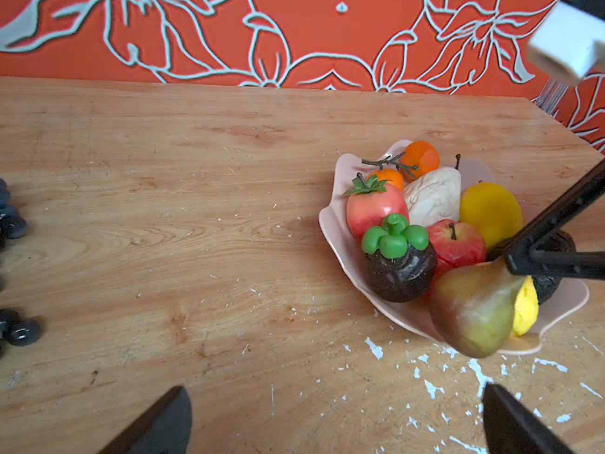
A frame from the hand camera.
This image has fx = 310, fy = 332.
### Starting from the centre of the picture, which direction leads away from the apple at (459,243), right or left?
left

### Because of the apple, which side of the frame is the risky lane, left or right?
right

### To close the horizontal gap between the brown-yellow pear and the gripper by moving only the gripper, should it be shifted left or right?
right

### Suppose the brown-yellow pear is slid to the right in the camera's view while the gripper stays still. Relative to the gripper, is the brown-yellow pear moving toward it or away from it?
away from it

